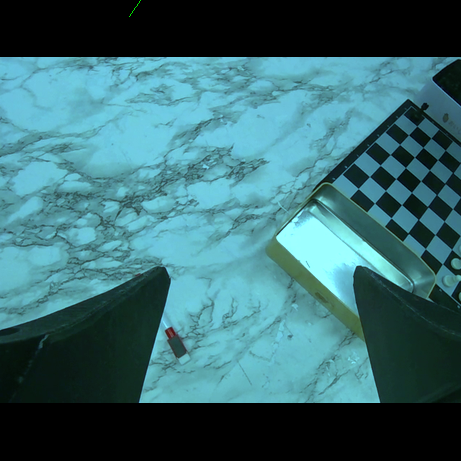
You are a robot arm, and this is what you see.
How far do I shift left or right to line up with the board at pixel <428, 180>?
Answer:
25.3 centimeters to the right.
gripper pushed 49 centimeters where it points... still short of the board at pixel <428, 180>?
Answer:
Nope.
